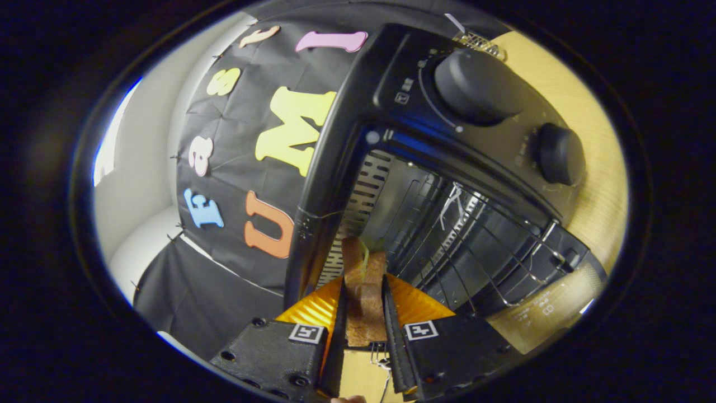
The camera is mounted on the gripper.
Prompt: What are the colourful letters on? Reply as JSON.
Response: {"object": "colourful letters", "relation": "on", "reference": "black cloth"}

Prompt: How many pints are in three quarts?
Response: There are six pints in three quarts.

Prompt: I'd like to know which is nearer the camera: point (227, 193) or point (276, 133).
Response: Point (276, 133).

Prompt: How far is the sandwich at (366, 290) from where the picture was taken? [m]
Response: 0.110 metres.

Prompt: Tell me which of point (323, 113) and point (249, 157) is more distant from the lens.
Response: Point (249, 157).

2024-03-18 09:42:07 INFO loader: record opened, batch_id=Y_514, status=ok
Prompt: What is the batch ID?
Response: Y_514

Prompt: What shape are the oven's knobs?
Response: Round

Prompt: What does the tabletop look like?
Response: Light-coloured wood

